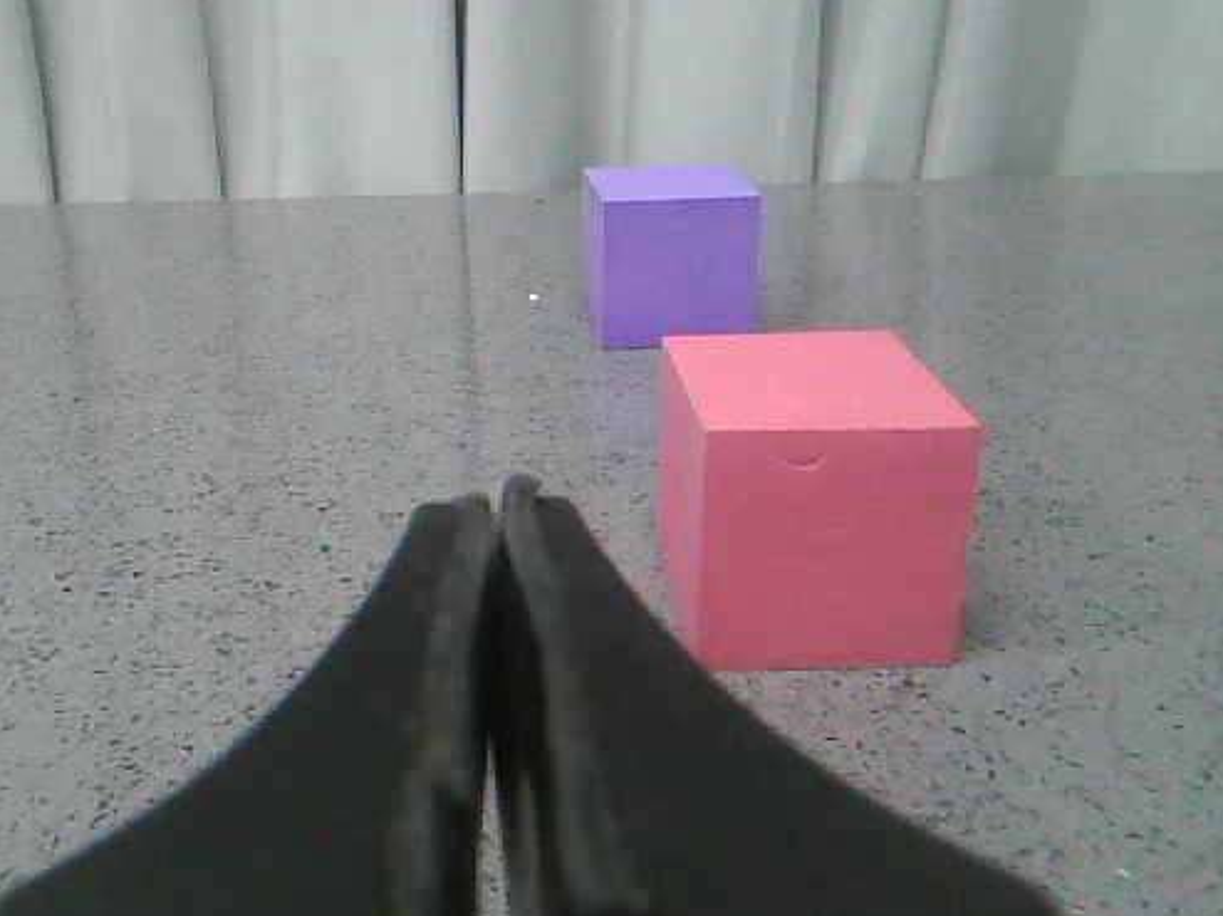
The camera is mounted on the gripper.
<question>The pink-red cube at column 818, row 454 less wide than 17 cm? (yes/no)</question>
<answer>yes</answer>
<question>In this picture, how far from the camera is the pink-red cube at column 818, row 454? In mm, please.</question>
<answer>It's about 256 mm away.</answer>
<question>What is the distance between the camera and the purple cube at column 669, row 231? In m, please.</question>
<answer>About 0.455 m from the camera.</answer>
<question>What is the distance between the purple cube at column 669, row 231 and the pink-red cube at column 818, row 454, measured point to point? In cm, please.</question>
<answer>Around 20.7 cm, point to point.</answer>
